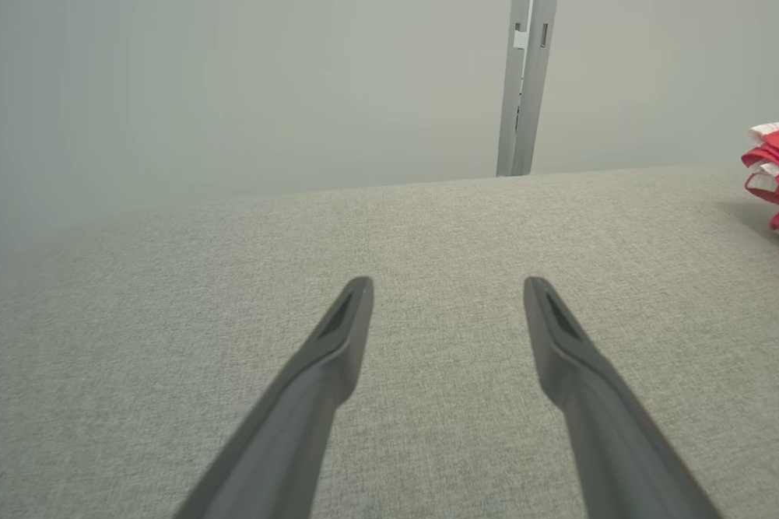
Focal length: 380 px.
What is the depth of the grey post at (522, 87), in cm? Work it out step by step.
Real span: about 7.2 cm
Edges: (504, 86), (543, 89)
Apparent span = sqrt((543 - 504)^2 + (89 - 86)^2) = 39 px
Depth = focal length * real span / apparent span = 380 * 7.2 / 39 = 70.2 cm
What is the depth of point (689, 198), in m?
0.373
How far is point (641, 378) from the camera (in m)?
0.199
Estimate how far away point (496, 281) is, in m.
0.262
